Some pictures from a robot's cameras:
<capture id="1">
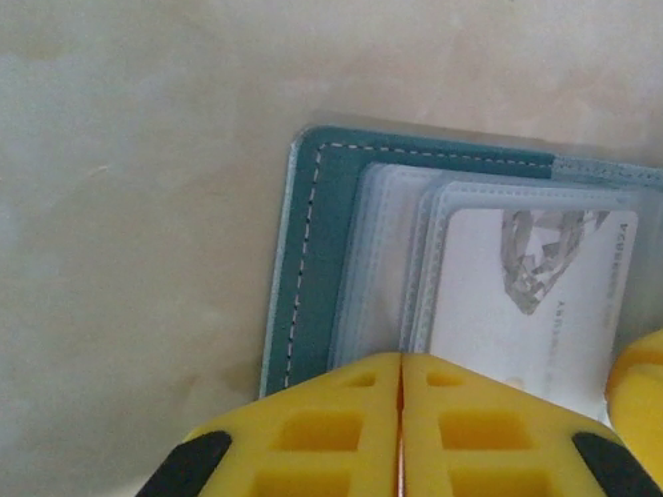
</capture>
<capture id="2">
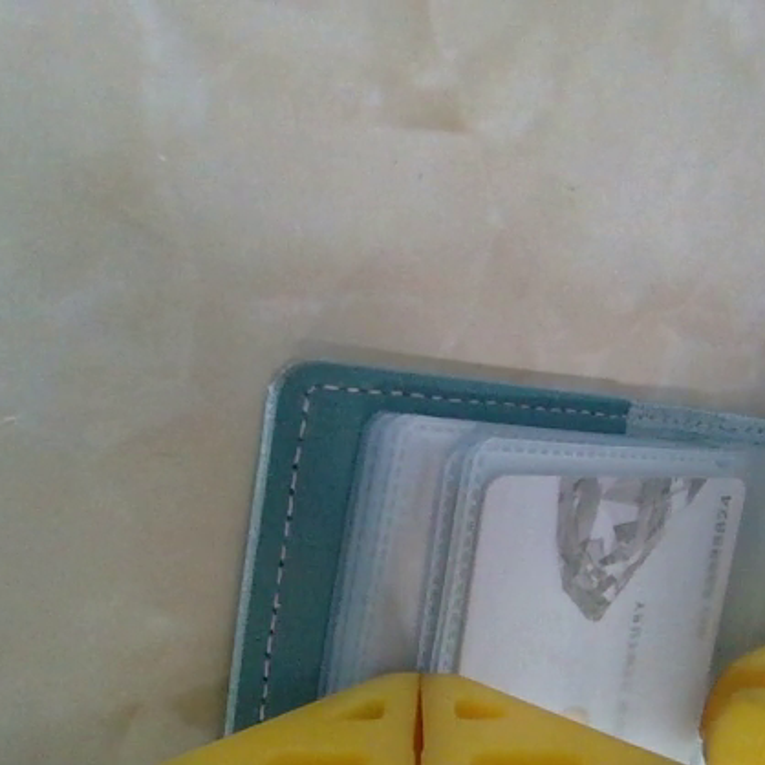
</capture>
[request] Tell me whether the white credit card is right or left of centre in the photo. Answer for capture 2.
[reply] right
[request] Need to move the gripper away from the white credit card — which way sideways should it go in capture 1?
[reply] left
